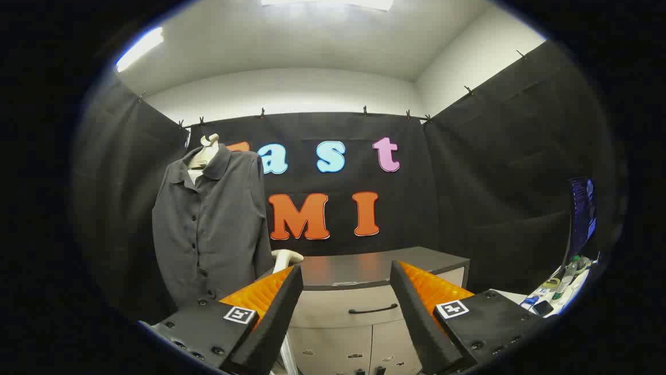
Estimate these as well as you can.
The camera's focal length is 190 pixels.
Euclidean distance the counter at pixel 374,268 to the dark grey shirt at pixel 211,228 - 49.0 centimeters
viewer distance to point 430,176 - 131.3 centimeters
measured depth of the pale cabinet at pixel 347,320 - 35.5 centimeters
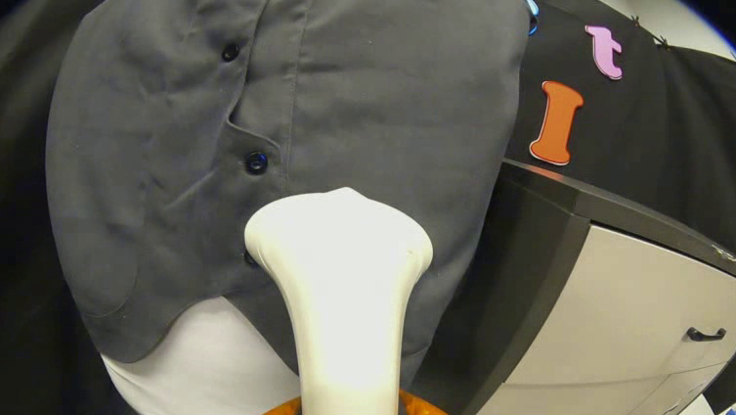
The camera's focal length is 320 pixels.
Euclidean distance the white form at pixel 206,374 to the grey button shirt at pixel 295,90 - 27.8 centimeters
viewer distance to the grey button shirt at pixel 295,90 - 20.3 centimeters
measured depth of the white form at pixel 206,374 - 22.3 centimeters
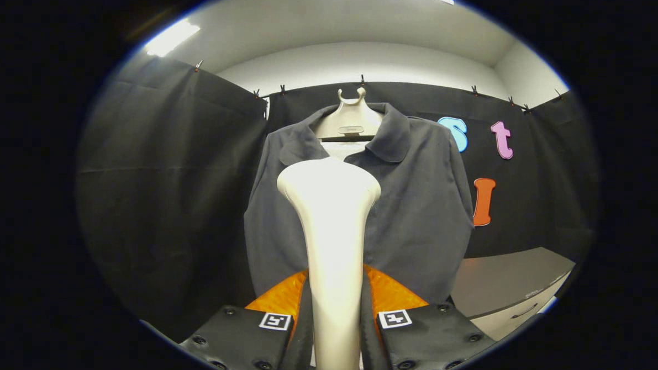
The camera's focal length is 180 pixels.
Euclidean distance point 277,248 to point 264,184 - 14.1 centimeters
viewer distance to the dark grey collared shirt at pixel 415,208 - 26.7 centimeters
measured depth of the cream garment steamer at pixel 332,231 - 11.4 centimeters
